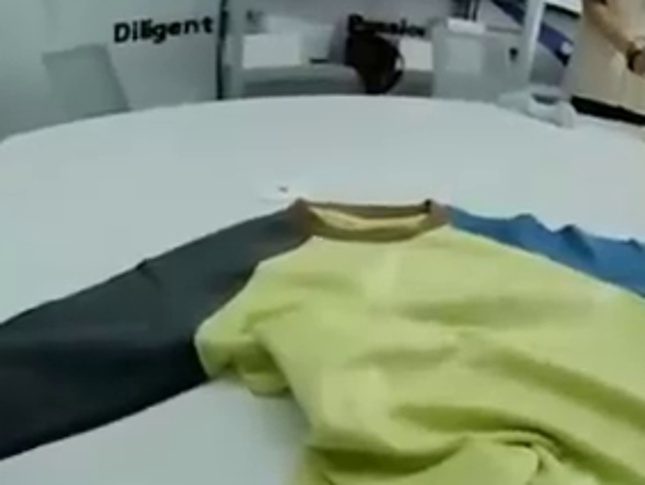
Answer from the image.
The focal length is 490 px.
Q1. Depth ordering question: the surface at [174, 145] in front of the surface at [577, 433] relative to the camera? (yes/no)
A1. No

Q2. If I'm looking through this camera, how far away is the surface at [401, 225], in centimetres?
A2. 40.8

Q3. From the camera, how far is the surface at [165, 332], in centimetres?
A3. 25.6

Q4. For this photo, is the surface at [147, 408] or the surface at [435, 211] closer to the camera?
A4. surface at [147, 408]

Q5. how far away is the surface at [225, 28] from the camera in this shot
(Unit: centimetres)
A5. 236.4

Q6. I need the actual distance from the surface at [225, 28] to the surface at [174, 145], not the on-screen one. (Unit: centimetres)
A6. 199.0

